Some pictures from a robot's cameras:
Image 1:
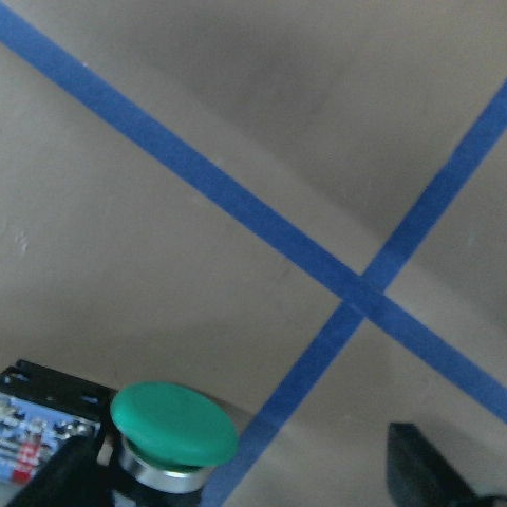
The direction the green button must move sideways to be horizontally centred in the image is right.
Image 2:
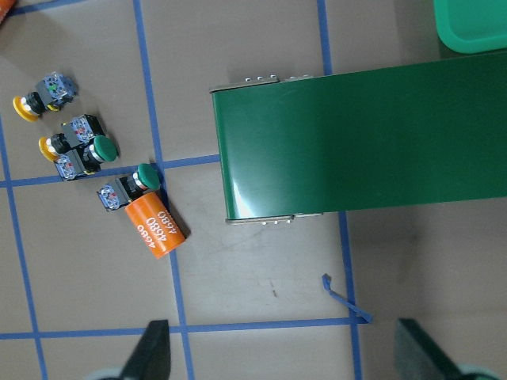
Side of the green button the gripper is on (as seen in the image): right
